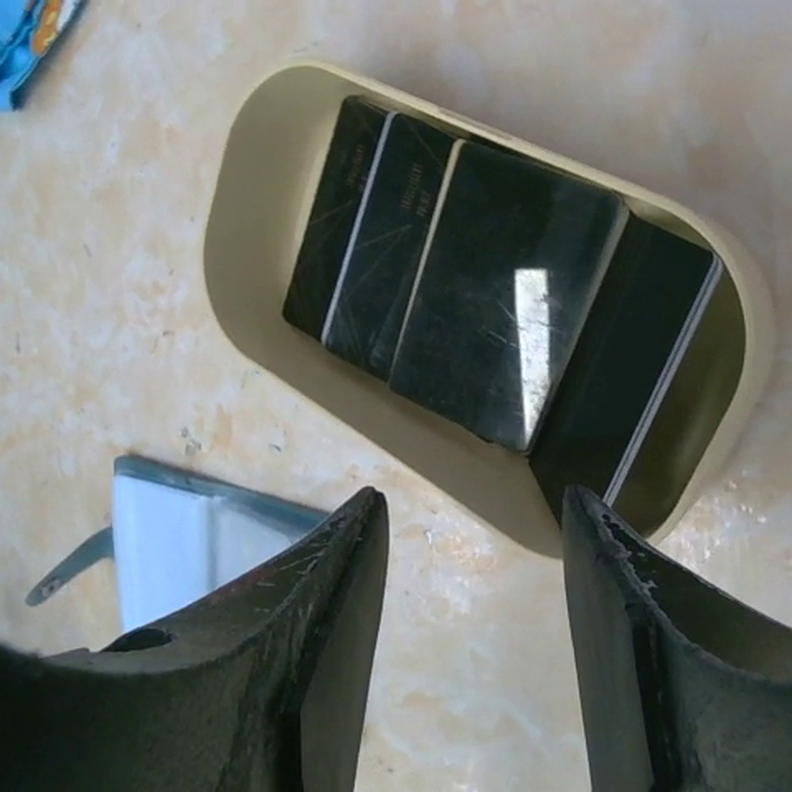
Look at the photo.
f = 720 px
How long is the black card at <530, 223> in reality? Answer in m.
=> About 0.084 m
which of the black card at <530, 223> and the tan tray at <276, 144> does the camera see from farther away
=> The tan tray
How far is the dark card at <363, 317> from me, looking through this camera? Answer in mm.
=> About 248 mm
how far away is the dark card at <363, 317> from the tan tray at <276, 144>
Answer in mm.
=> About 68 mm
